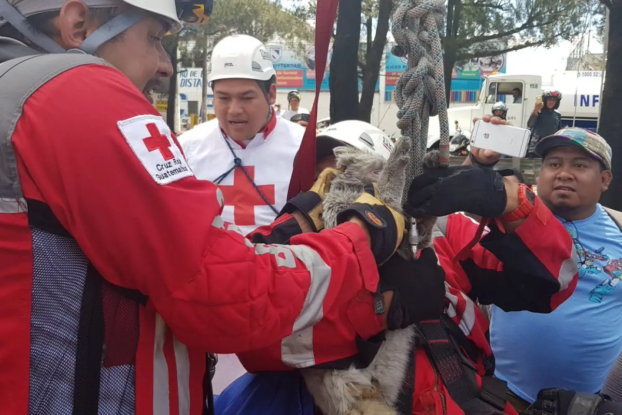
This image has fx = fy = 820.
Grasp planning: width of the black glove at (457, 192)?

0.09 metres

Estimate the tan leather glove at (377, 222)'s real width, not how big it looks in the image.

0.12 metres

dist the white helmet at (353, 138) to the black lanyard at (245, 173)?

0.62 metres

